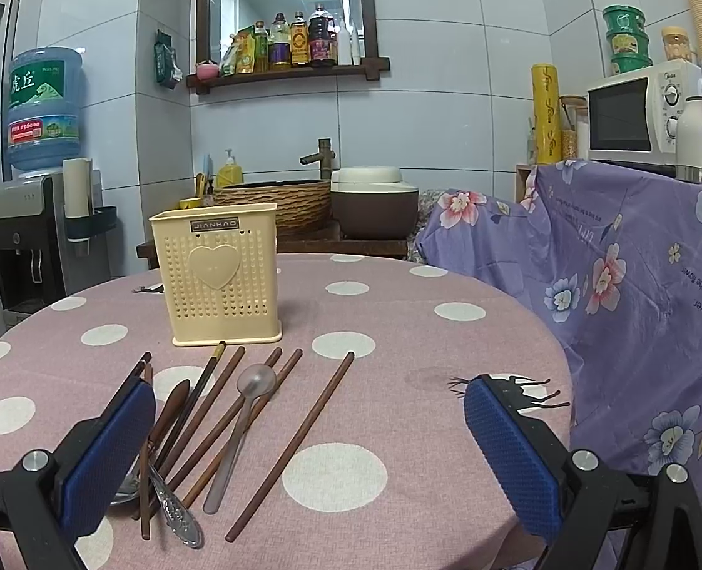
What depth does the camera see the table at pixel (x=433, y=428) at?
0.291 m
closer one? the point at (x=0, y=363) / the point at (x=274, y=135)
The point at (x=0, y=363)
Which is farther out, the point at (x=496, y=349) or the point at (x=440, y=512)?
The point at (x=496, y=349)
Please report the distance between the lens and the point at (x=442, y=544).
0.183 m
